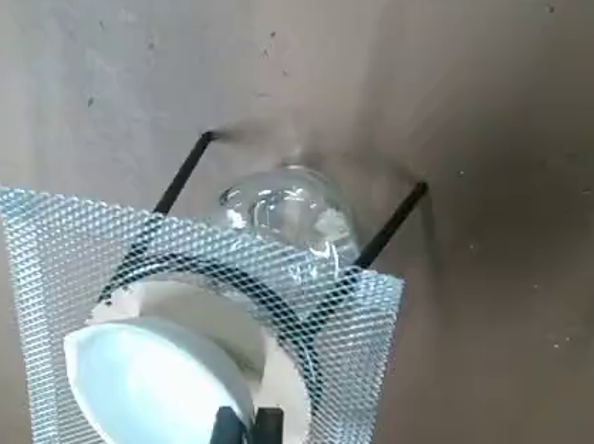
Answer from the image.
Question: Who's closer to the camera, pixel [552, 292] or pixel [134, 349]?
Answer: Should be pixel [134, 349].

Question: Locate the crucible and estimate the distance from the camera (centimeters).
Answer: [168, 382], 16.0 cm

